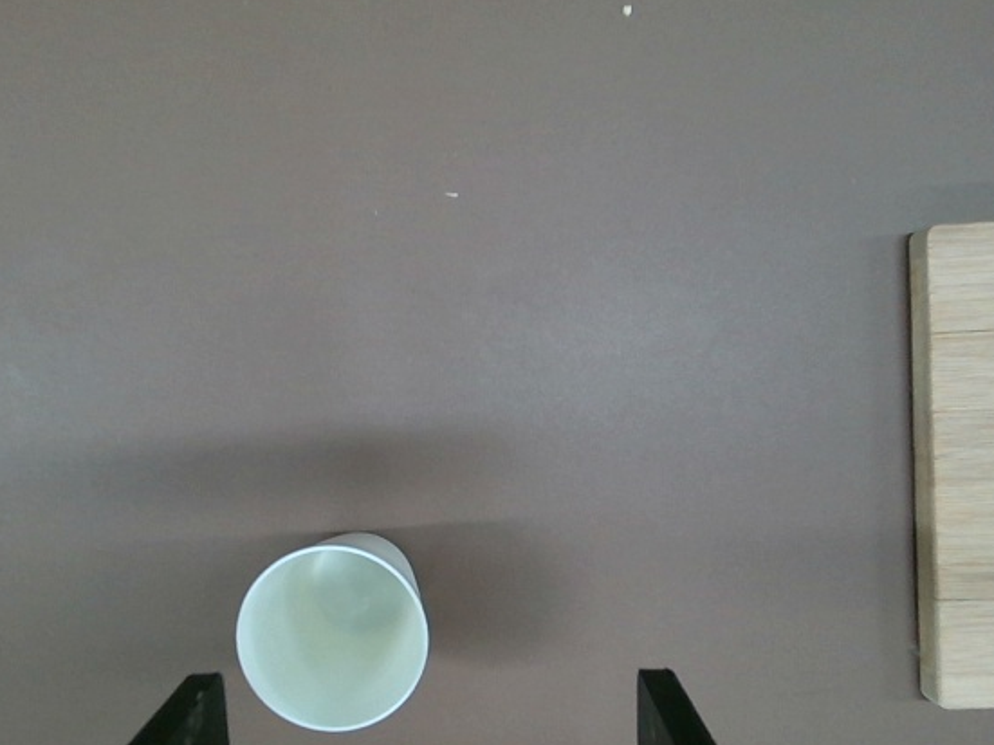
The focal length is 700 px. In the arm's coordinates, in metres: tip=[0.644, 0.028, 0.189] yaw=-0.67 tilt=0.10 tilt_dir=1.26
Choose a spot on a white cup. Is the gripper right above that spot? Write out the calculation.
White cup: at (331, 626)
Spot straight below the gripper: (466, 535)
Gap right in the picture ≈ -0.069 m
Gap up in the picture ≈ -0.045 m
Picture right, in the arm's axes = (cos(yaw), sin(yaw)) = (cos(-0.67), sin(-0.67)) = (0.784, -0.621)
Picture up, in the arm's axes = (-sin(yaw), cos(yaw)) = (0.621, 0.784)
Move = gap right * picture right + gap up * picture up = -0.069 * (0.784, -0.621) + (-0.045) * (0.621, 0.784) = (-0.082, 0.008) m
Goal = tip + move = (0.644, 0.028) + (-0.082, 0.008) = (0.562, 0.036) m
Length of the move = sqrt((-0.082)^2 + 0.008^2) = 0.082 m
Lined up (within 0.02 m)? 0.082 >= 0.02, so no
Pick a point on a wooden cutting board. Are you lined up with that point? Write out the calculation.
Wooden cutting board: at (980, 278)
Spot straight below the gripper: (466, 535)
Gap right in the picture ≈ 0.250 m
Gap up in the picture ≈ 0.123 m
Picture right, in the arm's axes = (cos(yaw), sin(yaw)) = (cos(-0.67), sin(-0.67)) = (0.784, -0.621)
Picture up, in the arm's axes = (-sin(yaw), cos(yaw)) = (0.621, 0.784)
Move = gap right * picture right + gap up * picture up = 0.250 * (0.784, -0.621) + 0.123 * (0.621, 0.784) = (0.272, -0.059) m
Goal = tip + move = (0.644, 0.028) + (0.272, -0.059) = (0.916, -0.031) m
Length of the move = sqrt(0.272^2 + (-0.059)^2) = 0.278 m
Lined up (within 0.02 m)? 0.278 >= 0.02, so no
